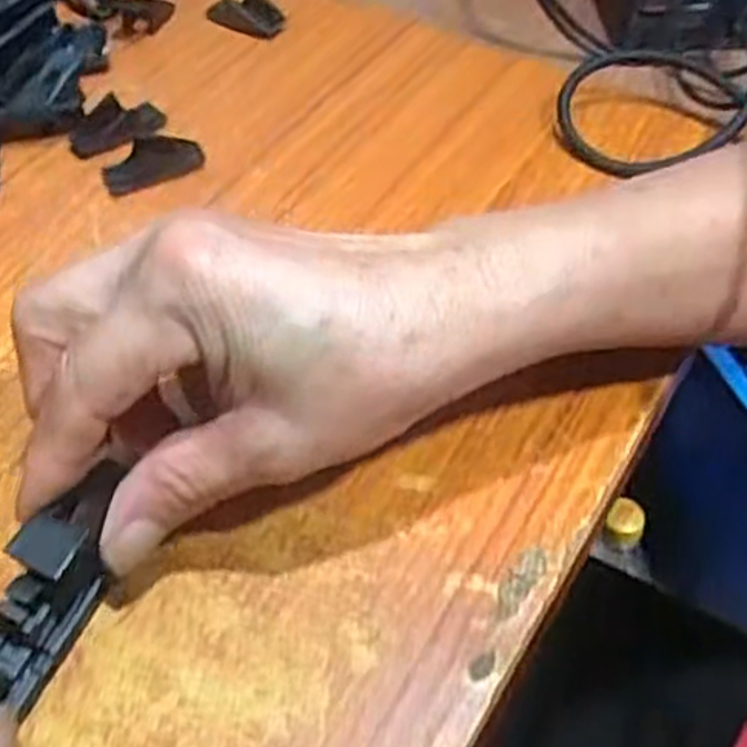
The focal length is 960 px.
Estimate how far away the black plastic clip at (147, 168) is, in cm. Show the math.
Edge pixels: (102, 179), (202, 148)
Actual size ≈ 4.3 cm
Size in pixels = √((202 - 102)² + (179 - 148)²) = 105 px
Distance from the camera = focal length × actual size / size in pixels = 960 × 4.3 / 105 = 39.3 cm
